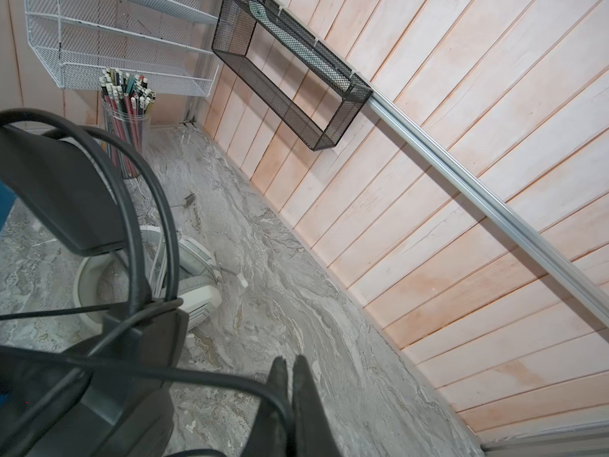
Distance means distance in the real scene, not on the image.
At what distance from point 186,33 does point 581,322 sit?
102.7 cm

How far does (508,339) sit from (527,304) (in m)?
0.088

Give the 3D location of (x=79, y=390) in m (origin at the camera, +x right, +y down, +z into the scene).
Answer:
(-0.102, 0.068, 0.110)

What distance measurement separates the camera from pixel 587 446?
539mm

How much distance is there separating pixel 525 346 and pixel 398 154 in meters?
0.458

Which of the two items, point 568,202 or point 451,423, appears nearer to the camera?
point 568,202

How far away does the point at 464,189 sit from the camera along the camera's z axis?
1.622ft

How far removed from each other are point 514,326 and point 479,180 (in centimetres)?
30.2

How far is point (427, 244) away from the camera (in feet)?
1.973

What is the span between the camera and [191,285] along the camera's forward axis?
369 mm

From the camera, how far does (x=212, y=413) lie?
0.379 meters

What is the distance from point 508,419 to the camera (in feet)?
2.063

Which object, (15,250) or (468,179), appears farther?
(468,179)

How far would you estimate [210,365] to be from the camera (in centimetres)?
41.3

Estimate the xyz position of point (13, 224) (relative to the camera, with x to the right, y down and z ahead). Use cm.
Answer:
(-45.9, -0.5, 37.2)

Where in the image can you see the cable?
[217, 378]

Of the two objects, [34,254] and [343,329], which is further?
[343,329]

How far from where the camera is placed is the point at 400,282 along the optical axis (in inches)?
25.95
